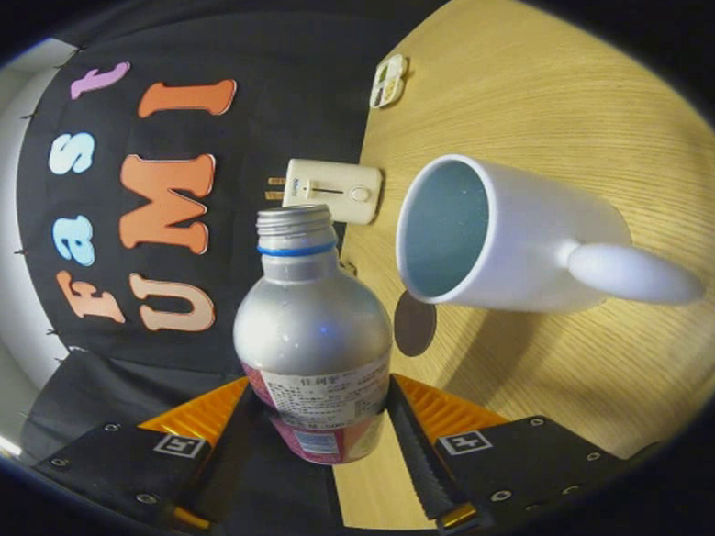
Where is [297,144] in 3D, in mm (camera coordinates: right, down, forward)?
(-148, -378, 725)

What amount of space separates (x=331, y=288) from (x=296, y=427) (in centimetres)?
7.6

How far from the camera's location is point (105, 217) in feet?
2.286

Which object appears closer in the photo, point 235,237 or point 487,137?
point 487,137

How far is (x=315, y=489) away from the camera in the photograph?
867mm

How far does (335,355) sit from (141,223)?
0.943m

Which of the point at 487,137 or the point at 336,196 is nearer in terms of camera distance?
the point at 487,137

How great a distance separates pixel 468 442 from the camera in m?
0.074

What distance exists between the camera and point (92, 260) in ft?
2.487

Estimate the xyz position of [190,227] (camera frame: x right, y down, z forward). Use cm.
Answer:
(-50.2, -14.7, 80.4)

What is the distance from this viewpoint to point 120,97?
1.647 ft

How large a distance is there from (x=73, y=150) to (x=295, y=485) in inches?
62.16

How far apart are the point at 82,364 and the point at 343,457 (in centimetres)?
159.1

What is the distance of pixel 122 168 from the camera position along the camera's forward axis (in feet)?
2.067

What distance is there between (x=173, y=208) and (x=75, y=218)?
40.3cm

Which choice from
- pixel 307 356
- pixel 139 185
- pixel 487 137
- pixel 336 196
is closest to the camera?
pixel 307 356

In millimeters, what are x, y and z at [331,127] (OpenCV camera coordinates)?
(-55, -425, 708)

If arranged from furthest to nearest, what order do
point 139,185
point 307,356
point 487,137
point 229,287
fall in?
1. point 229,287
2. point 139,185
3. point 487,137
4. point 307,356

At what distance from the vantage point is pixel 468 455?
0.067 metres

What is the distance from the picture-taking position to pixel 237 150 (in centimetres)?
70.1

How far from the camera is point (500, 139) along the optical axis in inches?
7.88
